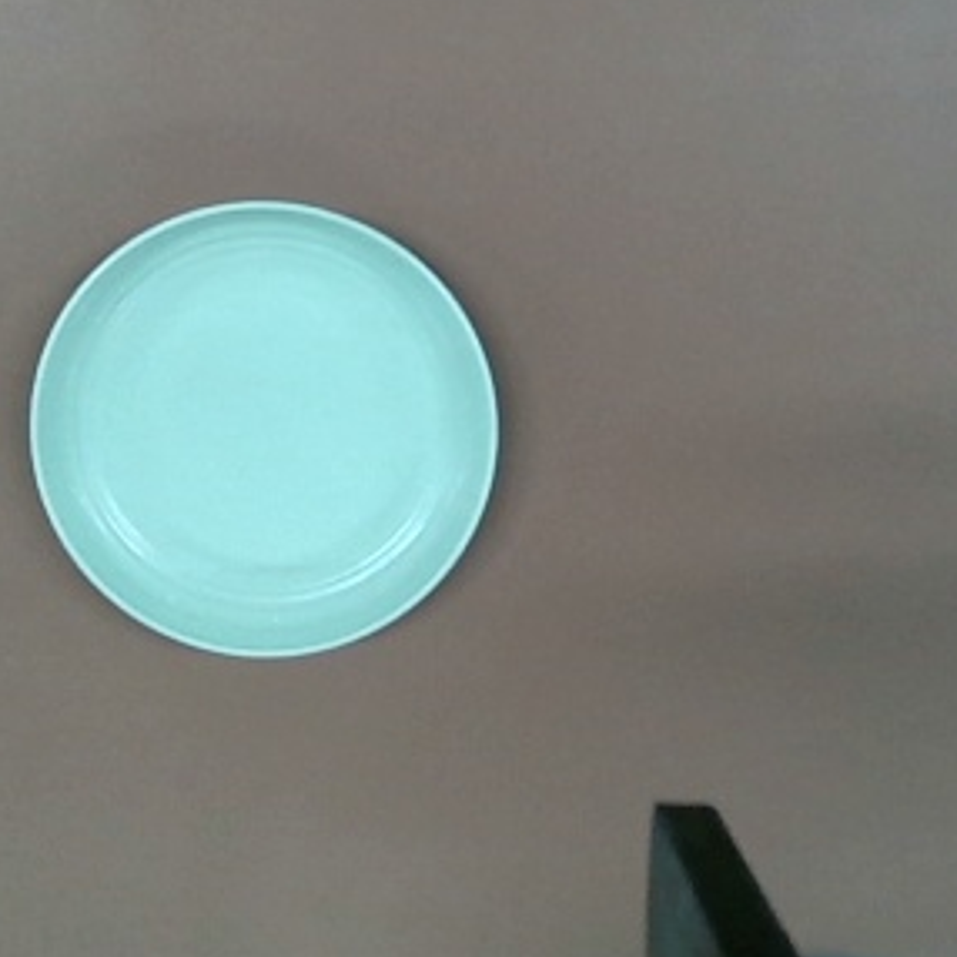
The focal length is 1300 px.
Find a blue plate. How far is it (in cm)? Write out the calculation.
Pixel: (266, 406)
Opposite edges: (31, 428), (496, 428)
Apparent size = 496 - 31 = 465 px
Real size: about 19.8 cm
Distance from the camera = focal length * real size / apparent size = 1300 * 19.8 / 465 = 55.4 cm
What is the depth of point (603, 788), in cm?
60.1
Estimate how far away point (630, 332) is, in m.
0.567
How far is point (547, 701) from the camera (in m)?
0.594
